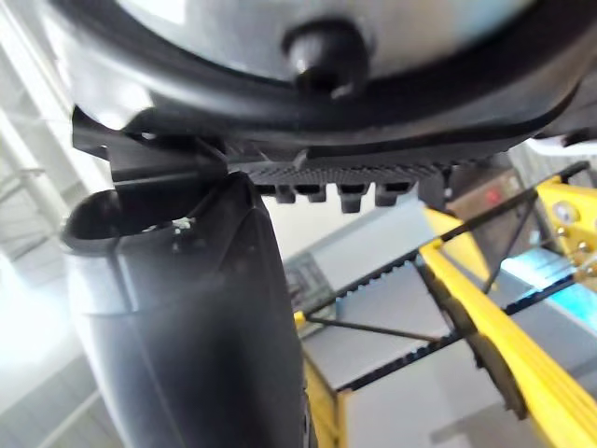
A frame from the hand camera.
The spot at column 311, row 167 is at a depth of 0.083 m.
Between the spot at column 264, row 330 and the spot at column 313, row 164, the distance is 0.045 m.
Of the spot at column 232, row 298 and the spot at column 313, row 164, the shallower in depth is the spot at column 232, row 298.
